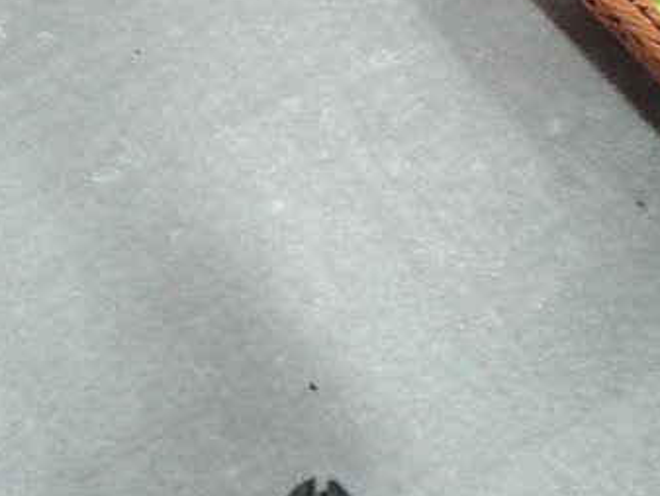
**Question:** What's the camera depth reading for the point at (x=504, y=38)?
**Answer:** 20.6 inches

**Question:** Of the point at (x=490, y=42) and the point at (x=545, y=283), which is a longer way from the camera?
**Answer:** The point at (x=490, y=42)

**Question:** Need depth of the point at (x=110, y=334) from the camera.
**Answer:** 17.2 inches

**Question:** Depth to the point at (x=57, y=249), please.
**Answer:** 18.3 inches

